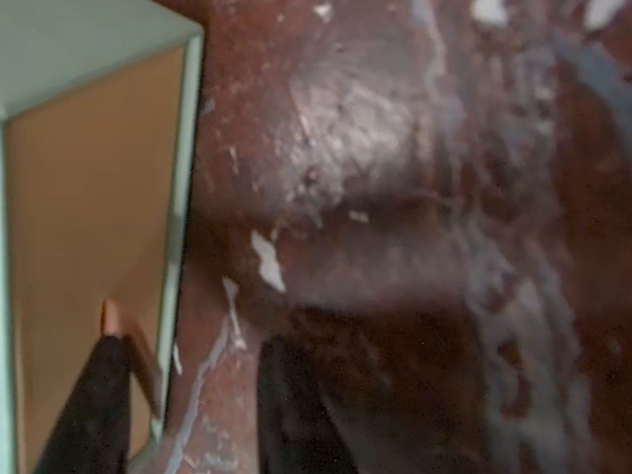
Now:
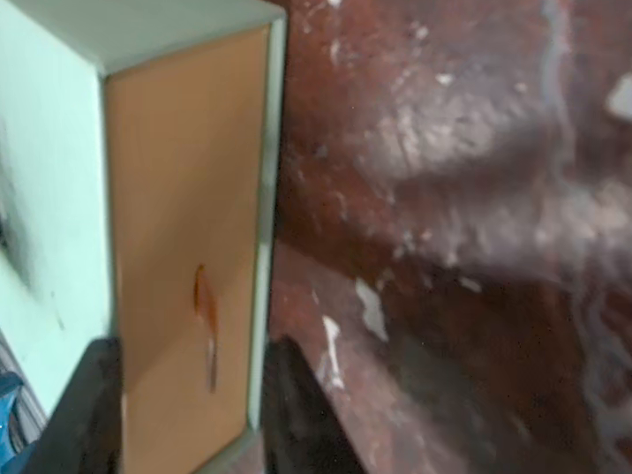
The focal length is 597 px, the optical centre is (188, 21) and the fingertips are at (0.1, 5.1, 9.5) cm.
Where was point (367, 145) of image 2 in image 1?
[253, 91]
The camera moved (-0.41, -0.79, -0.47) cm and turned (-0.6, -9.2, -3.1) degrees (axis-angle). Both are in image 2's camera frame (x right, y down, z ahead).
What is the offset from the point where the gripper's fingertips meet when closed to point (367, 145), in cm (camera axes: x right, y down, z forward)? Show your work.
In image 1: (253, 91)
Lens distortion: small
With the camera's turn undone = (253, 91) rotated by (0.6, 9.2, 3.1) degrees = (349, 93)
Disparity in y = 93 - 145 = -52 px
Pixels from centre = 93 - 21 = 72 px
Depth = (focal length × move down - pixels from centre × move ahead) / disparity = (597 × (-0.79) - 72 × (-0.47)) / (-52) = (-471.63 - (-33.84)) / (-52) = -437.79 / (-52) = 8.4 cm
Right of the camera ≈ 2.5 cm
Down from the camera ≈ 1.6 cm
Offset = (right, down, depth) - fingertips = (2.5, 1.6, 8.4) - (0.1, 5.1, 9.5) = (2.4, -3.5, -1.1) cm
Between the fingers? no
